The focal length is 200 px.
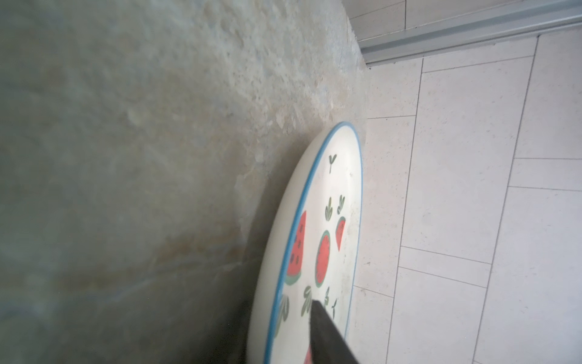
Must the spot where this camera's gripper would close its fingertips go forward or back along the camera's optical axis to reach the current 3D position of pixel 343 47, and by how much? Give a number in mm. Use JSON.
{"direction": "forward", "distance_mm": 94}

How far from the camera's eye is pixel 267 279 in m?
0.071

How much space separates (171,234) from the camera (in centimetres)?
6.1

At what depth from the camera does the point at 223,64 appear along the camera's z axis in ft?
0.235

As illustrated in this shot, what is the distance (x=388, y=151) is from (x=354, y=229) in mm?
201

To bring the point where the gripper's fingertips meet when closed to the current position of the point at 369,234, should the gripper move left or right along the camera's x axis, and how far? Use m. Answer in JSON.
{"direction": "right", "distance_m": 0.173}

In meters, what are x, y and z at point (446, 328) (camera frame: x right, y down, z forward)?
(0.287, 0.216, 0.350)

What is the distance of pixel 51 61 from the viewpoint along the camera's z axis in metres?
0.038

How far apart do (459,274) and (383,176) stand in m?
0.191

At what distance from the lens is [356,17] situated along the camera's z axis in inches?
11.24

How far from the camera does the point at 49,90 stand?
3.8 centimetres

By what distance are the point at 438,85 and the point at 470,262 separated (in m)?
0.267

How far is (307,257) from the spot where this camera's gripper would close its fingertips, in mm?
44

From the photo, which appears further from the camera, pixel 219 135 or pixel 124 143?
pixel 219 135

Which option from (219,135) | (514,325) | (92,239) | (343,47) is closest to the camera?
(92,239)

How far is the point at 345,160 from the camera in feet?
0.582

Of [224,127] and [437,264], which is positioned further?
[437,264]

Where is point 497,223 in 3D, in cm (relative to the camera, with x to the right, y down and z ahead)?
(32.3, 4.0, 30.2)

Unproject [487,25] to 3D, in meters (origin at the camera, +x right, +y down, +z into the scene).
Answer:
(0.271, -0.207, 0.268)

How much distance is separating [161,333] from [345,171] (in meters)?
0.165

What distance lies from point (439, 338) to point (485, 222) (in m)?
0.205

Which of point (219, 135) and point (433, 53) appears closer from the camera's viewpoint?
point (219, 135)

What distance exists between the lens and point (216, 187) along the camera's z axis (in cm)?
7.4

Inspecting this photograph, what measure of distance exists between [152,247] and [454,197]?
0.412 meters

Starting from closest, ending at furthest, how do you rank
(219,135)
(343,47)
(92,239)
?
(92,239) < (219,135) < (343,47)

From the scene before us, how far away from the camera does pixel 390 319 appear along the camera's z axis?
39.4 cm

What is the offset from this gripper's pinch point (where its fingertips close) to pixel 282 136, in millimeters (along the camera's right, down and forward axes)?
(1, -80, 14)
